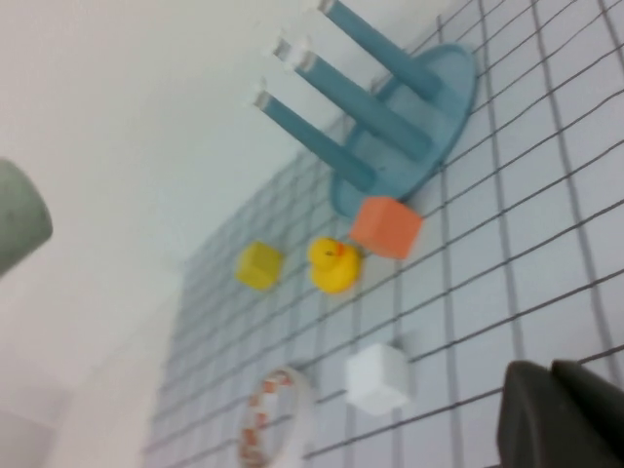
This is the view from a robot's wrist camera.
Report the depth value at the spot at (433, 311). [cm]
38.1

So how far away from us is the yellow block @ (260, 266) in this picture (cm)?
60.9

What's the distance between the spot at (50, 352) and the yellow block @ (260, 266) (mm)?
831

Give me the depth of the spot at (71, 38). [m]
0.677

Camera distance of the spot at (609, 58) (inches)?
14.0

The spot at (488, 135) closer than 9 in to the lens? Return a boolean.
false

